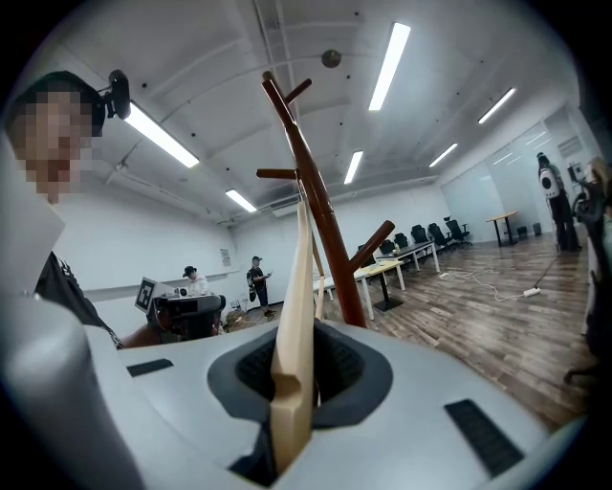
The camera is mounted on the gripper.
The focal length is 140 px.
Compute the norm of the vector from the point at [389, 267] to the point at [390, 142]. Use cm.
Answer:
~359.7 cm
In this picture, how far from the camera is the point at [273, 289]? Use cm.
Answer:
~447.5 cm
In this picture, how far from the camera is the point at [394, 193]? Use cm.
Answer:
~442.6 cm
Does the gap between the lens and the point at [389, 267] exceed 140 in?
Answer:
No
